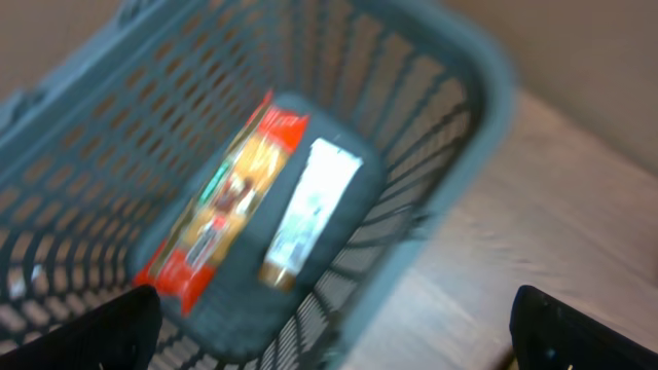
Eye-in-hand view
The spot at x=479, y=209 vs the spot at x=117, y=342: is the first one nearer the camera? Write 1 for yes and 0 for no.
0
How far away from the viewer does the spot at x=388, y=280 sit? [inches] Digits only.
8.8
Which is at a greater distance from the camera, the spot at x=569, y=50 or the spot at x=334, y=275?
spot at x=569, y=50
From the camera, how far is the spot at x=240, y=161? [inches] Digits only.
18.0
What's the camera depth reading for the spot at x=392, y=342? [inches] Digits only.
18.5
